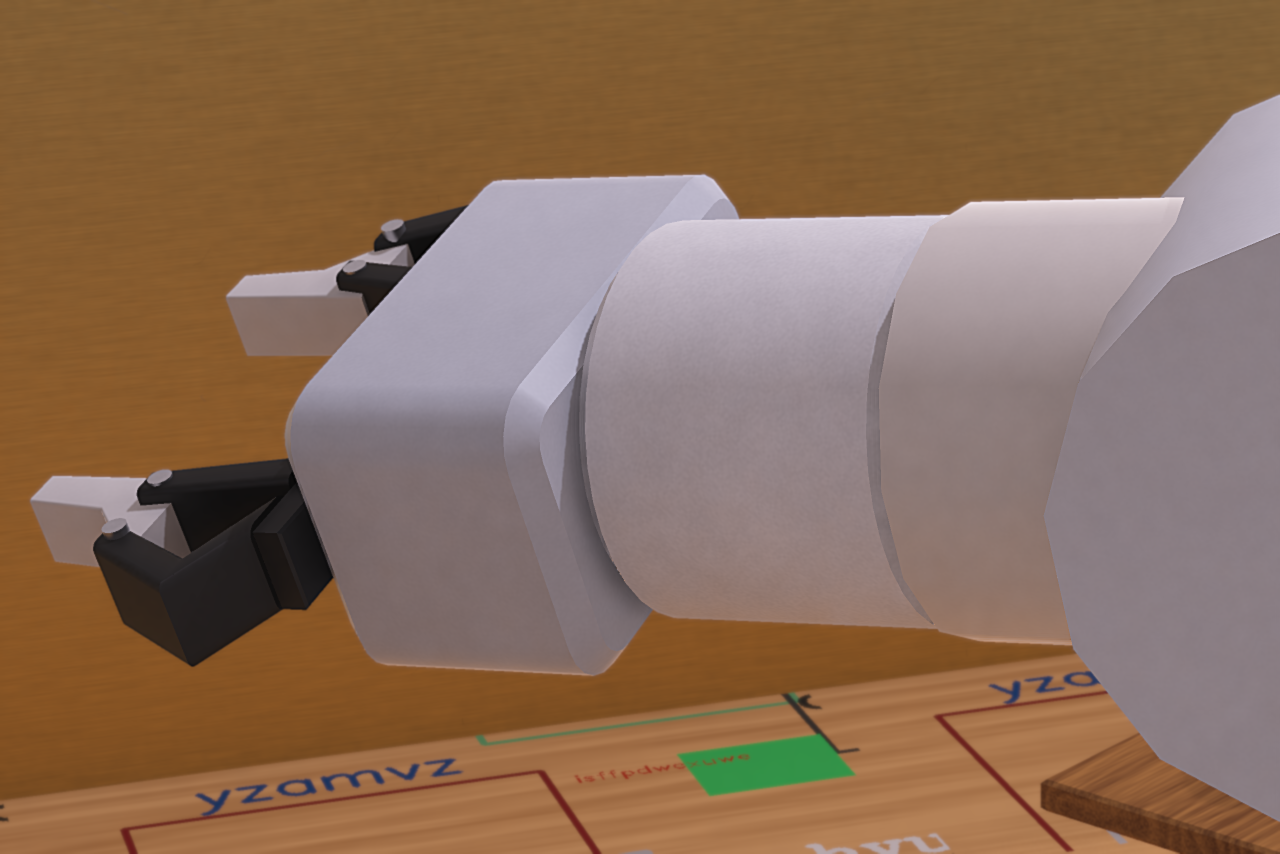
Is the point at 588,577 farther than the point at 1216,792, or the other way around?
the point at 1216,792

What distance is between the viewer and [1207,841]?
0.828 meters

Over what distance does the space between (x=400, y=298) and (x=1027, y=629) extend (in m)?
0.127

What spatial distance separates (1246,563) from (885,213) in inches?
24.28

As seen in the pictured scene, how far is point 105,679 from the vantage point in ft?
3.657

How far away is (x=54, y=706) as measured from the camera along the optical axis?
1113 mm

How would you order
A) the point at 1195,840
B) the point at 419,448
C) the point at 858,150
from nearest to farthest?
the point at 419,448 → the point at 1195,840 → the point at 858,150

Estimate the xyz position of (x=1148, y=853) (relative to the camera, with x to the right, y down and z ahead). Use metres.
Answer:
(0.144, 0.121, 1.058)

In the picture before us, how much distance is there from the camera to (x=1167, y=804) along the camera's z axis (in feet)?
2.764

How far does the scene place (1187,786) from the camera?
33.54 inches

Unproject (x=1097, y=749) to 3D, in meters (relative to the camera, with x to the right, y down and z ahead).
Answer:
(0.139, 0.098, 1.130)

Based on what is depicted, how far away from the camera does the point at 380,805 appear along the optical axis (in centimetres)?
110.5

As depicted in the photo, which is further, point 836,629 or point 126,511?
point 836,629

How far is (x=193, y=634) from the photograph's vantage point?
62.5 centimetres

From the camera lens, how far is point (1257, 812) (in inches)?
32.95

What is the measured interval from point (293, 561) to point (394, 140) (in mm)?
477

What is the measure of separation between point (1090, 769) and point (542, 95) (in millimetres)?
325

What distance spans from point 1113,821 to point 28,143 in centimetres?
39.4

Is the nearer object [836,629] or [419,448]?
[419,448]

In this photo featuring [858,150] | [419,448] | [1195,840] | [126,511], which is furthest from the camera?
[858,150]

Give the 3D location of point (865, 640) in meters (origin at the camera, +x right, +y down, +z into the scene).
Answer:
(0.072, 0.068, 1.183)

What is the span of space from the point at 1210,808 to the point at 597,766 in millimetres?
322

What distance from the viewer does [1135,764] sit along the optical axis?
86.5 cm
